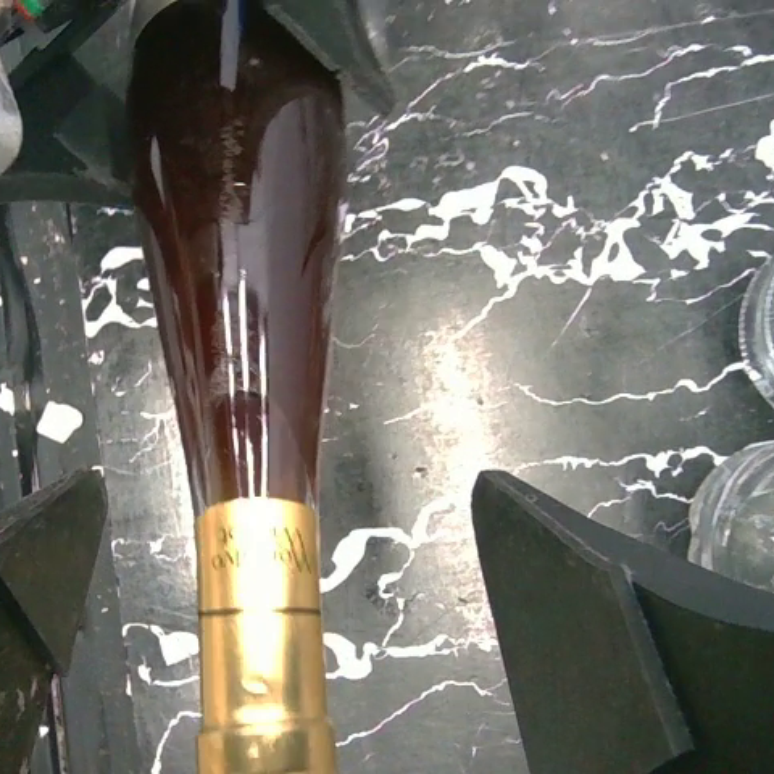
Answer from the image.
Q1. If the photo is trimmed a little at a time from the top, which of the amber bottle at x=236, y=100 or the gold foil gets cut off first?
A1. the amber bottle

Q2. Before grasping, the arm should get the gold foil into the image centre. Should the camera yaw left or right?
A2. left

